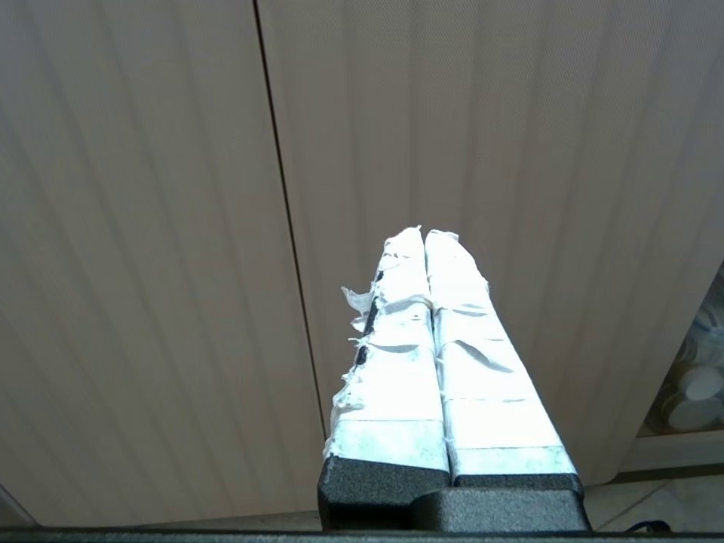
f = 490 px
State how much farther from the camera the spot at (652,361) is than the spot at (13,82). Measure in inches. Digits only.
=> 8.4
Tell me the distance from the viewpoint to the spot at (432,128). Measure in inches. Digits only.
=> 14.3
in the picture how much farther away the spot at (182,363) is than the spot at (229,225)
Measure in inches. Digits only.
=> 3.9
